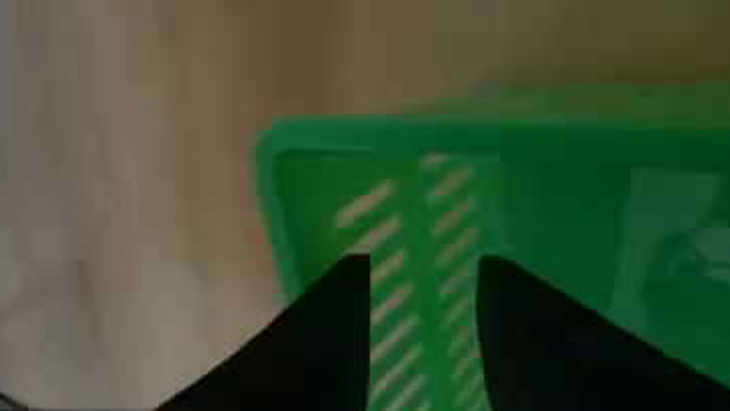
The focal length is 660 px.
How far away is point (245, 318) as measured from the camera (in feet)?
0.638

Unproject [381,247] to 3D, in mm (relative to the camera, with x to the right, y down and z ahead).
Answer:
(3, 7, 116)

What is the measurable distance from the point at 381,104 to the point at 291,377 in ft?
0.274

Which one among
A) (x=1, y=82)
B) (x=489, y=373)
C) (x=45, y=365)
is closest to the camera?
(x=489, y=373)

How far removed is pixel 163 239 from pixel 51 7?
7.1 cm

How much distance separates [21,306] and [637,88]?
240mm

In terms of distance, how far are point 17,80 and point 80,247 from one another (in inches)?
2.24

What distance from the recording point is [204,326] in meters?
0.207

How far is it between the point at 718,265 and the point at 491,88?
52 mm

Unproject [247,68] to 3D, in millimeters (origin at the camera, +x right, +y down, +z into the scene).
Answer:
(-27, -32, 152)

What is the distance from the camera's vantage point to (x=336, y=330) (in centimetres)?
7.8

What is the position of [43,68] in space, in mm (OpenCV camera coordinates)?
(-91, -39, 186)

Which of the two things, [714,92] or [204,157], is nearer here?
[714,92]

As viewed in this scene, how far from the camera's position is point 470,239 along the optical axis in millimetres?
132

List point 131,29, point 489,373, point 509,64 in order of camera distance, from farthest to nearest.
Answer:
point 131,29
point 509,64
point 489,373

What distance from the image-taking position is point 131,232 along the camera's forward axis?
20.2 cm

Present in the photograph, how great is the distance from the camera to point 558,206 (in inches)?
5.04

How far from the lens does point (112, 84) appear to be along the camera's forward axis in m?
0.176

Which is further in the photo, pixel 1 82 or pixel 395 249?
pixel 1 82

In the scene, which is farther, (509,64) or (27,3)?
(27,3)

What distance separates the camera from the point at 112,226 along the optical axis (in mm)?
204

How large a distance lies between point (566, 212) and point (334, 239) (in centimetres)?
4.8

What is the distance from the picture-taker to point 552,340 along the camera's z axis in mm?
76
